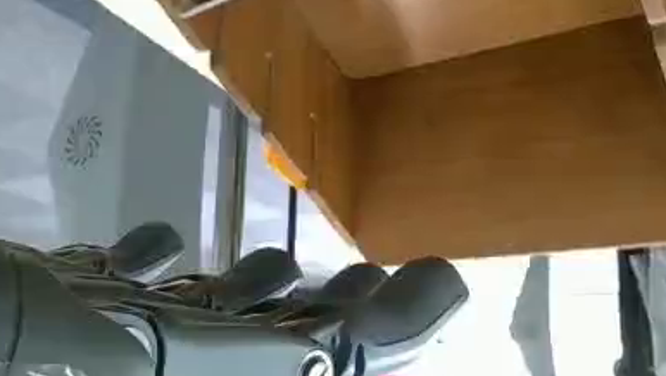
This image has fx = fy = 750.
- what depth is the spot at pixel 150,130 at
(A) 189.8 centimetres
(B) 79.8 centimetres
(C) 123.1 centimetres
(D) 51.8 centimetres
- C
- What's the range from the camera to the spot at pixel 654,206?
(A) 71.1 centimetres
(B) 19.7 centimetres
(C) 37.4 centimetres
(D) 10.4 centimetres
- B
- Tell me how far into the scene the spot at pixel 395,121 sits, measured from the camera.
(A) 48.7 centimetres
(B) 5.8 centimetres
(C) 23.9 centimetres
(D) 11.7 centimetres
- C
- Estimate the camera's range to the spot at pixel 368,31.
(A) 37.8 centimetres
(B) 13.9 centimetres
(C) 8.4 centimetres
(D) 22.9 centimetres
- D
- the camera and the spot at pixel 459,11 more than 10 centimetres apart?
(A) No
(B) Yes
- B
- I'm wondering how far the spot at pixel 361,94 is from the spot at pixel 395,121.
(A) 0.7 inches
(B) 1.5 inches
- A
